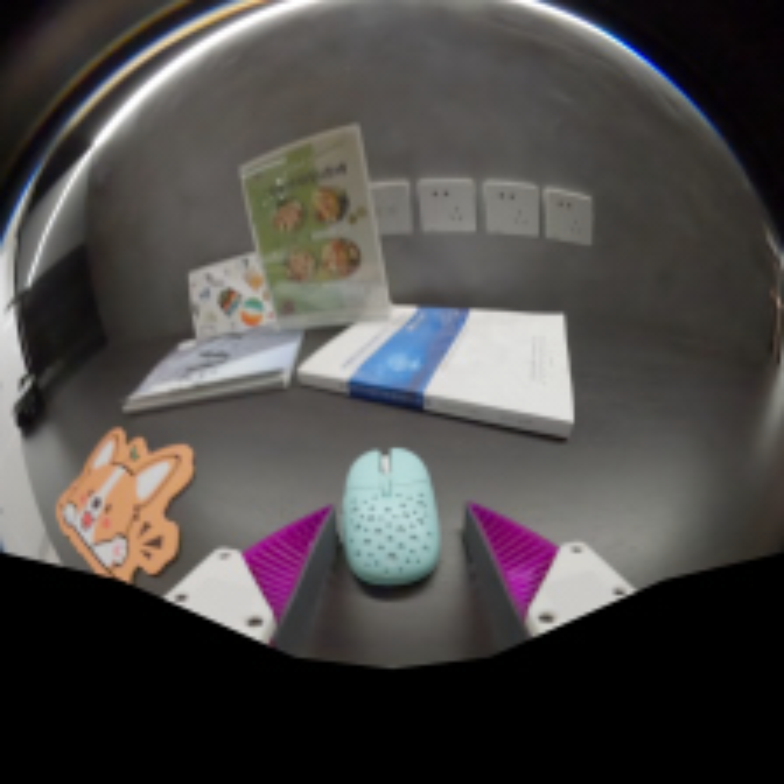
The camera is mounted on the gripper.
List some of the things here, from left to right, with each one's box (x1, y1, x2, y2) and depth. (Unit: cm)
1. white book: [122, 329, 301, 413], 40.9 cm
2. white patterned card: [189, 252, 276, 340], 52.6 cm
3. white book: [298, 308, 574, 438], 30.7 cm
4. mint green computer mouse: [340, 448, 441, 584], 15.4 cm
5. white wall socket: [371, 178, 413, 234], 42.8 cm
6. white wall socket: [416, 178, 476, 231], 41.0 cm
7. white wall socket: [483, 182, 539, 238], 39.1 cm
8. white wall socket: [546, 189, 595, 245], 36.9 cm

